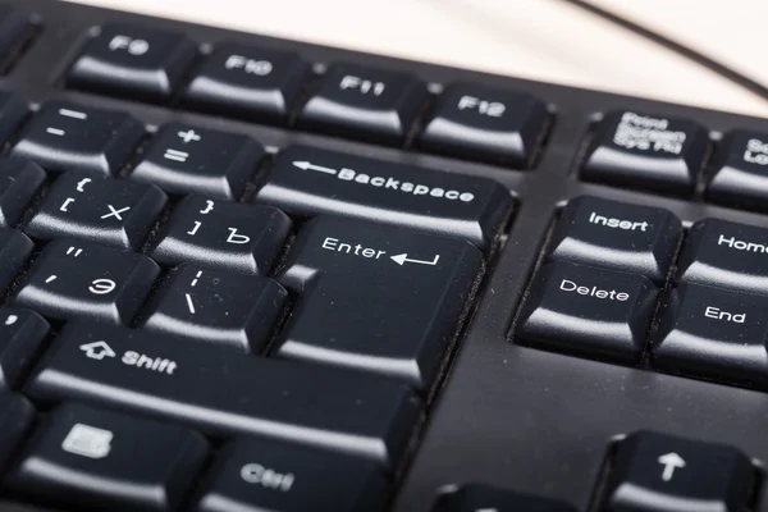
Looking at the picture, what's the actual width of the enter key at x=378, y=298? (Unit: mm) 27 millimeters
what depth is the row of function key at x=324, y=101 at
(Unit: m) 0.292 meters
